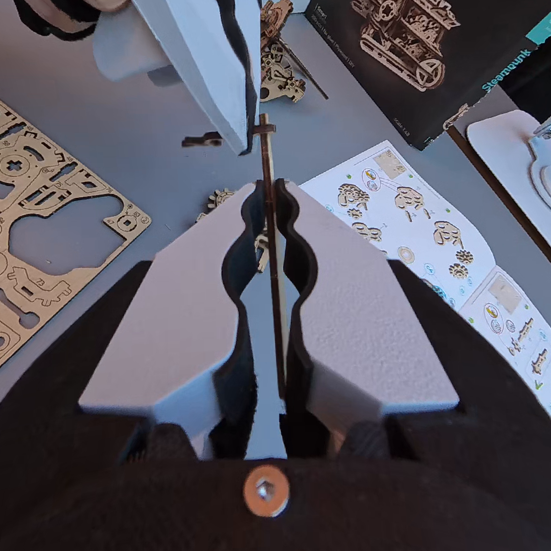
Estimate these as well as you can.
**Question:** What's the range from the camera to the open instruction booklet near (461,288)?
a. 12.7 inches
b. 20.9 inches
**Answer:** a. 12.7 inches

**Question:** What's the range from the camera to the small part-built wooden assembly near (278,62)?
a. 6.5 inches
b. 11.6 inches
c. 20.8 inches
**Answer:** b. 11.6 inches

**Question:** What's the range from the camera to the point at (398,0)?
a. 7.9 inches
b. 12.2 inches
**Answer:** b. 12.2 inches

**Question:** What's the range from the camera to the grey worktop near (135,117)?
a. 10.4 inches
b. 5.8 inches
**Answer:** a. 10.4 inches

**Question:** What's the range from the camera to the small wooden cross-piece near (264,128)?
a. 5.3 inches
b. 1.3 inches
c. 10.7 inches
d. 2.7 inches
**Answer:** a. 5.3 inches

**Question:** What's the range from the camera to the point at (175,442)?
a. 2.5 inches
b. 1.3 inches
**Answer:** a. 2.5 inches

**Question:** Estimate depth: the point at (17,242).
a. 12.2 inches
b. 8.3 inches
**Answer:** b. 8.3 inches

